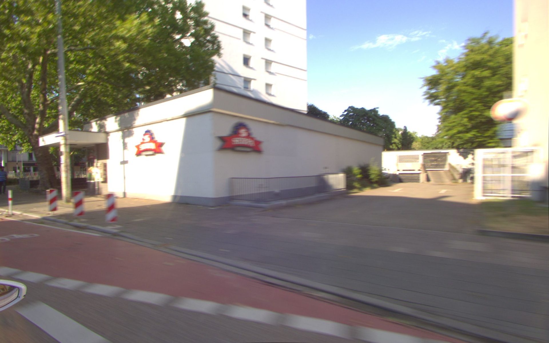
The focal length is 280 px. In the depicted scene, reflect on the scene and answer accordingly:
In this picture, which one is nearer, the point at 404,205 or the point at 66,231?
the point at 66,231

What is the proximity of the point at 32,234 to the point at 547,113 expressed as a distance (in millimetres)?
16478

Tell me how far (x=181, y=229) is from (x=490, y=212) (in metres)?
8.93

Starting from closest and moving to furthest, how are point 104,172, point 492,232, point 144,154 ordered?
point 492,232 → point 144,154 → point 104,172

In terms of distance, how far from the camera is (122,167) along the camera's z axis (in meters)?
15.2

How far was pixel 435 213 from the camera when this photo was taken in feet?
29.9

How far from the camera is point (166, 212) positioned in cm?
976

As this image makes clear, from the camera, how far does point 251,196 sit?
490 inches

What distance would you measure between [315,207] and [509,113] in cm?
654

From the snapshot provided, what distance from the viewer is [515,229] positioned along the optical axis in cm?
602

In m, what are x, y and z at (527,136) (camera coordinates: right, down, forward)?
(12.58, -1.91, 13.95)

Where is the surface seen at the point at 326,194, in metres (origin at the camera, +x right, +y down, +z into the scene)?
(2.60, 0.86, 14.17)

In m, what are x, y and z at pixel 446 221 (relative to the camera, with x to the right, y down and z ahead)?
(4.73, 1.19, 7.72)

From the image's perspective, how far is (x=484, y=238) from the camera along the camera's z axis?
19.0ft

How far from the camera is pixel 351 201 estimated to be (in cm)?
1303

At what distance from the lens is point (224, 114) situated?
11.2 metres

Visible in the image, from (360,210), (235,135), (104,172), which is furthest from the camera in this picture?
(104,172)

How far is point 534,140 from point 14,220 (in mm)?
20401

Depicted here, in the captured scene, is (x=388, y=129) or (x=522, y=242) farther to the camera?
(x=388, y=129)

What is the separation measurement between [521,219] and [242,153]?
30.4ft

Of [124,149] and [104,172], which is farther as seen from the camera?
[104,172]

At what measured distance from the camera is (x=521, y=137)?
15.9 metres

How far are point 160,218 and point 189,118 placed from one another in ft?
14.8
